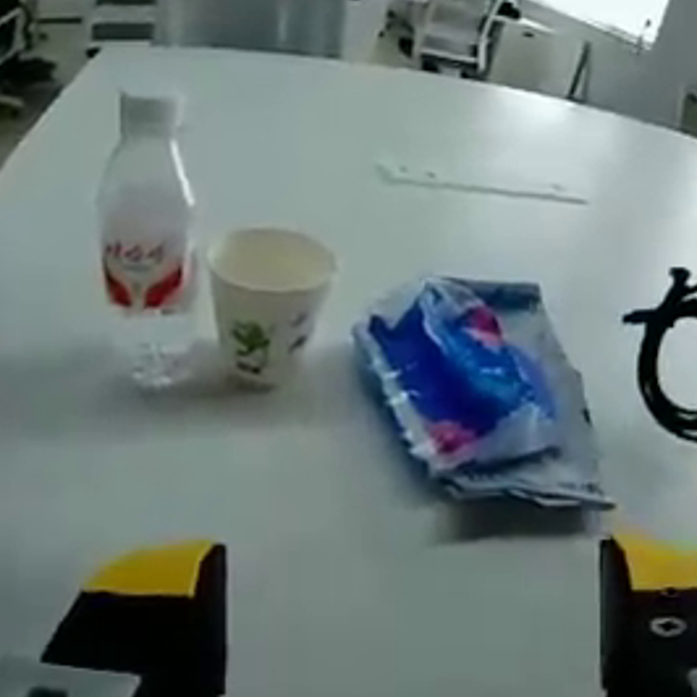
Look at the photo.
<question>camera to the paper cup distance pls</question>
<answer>28.8 centimeters</answer>
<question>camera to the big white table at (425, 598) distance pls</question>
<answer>24.8 centimeters</answer>
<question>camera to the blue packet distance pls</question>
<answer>32.9 centimeters</answer>
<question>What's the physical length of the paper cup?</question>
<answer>9.0 centimeters</answer>
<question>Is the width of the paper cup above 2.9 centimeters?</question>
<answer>yes</answer>
